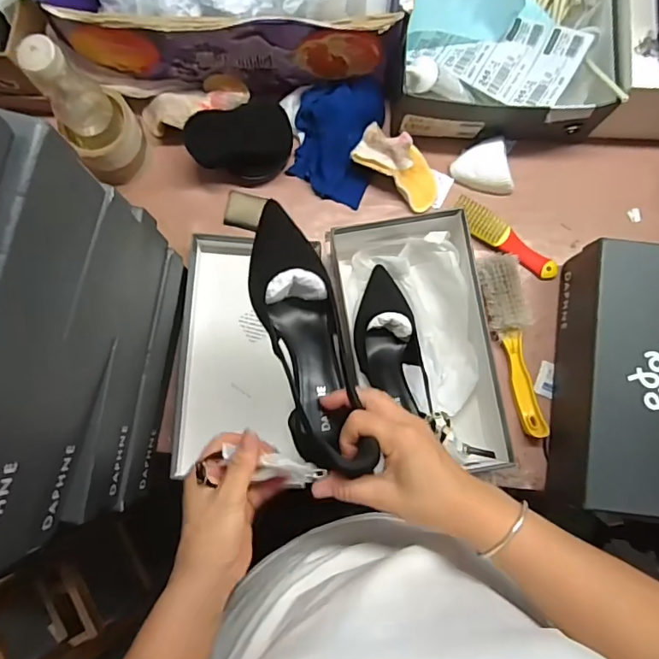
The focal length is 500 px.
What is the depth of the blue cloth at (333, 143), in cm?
65.2
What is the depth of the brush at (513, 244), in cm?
64.9
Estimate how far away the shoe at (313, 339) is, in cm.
43.1
